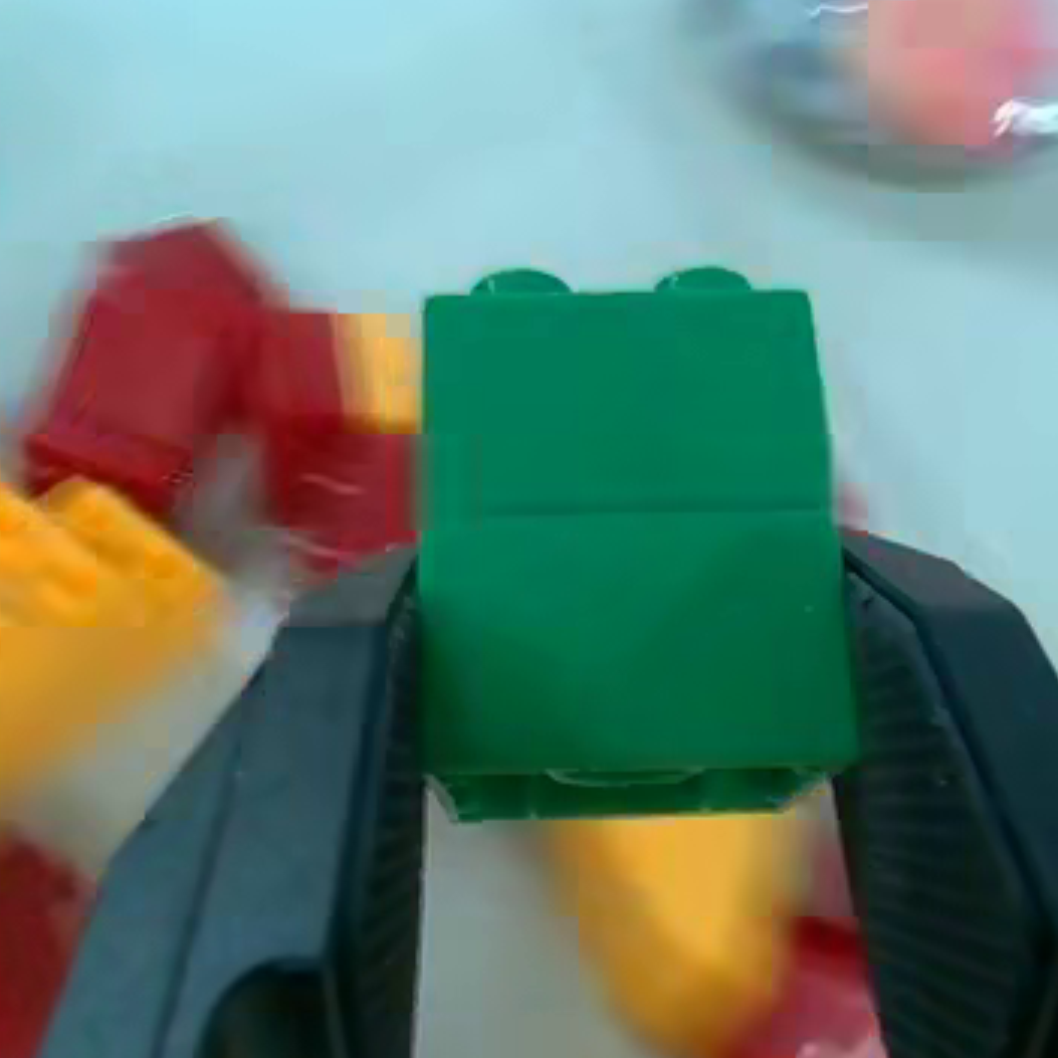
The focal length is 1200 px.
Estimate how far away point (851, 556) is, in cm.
9.0
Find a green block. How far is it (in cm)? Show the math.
Position in the image: (628, 550)
Edges: (626, 293), (641, 811)
Span in pixels = sqrt((641 - 626)^2 + (811 - 293)^2) = 518 px
Physical span ≈ 4.2 cm
Depth = focal length * physical span / span in pixels = 1200 * 4.2 / 518 = 9.7 cm
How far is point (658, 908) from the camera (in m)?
0.161
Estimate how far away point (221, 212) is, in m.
0.290
